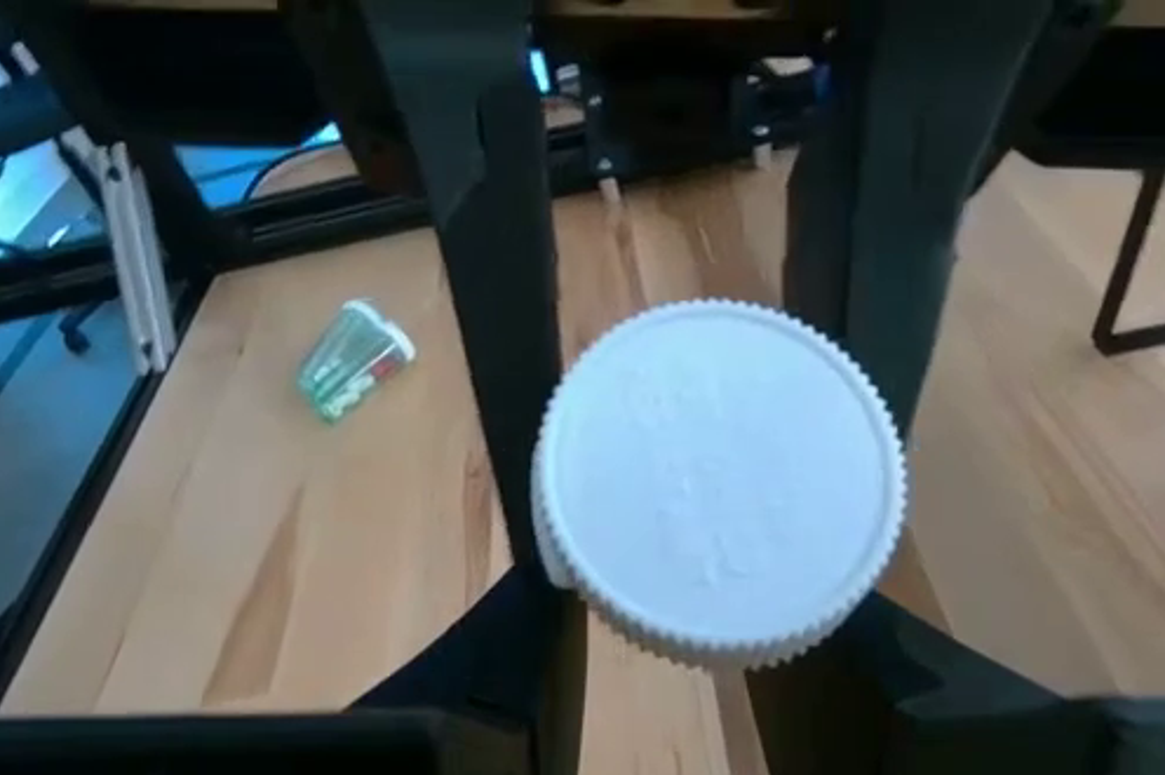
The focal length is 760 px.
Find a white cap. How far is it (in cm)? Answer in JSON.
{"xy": [722, 470], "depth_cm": 6.8}
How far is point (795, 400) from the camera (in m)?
0.07
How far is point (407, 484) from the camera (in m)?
0.38
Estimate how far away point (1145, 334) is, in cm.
35.0
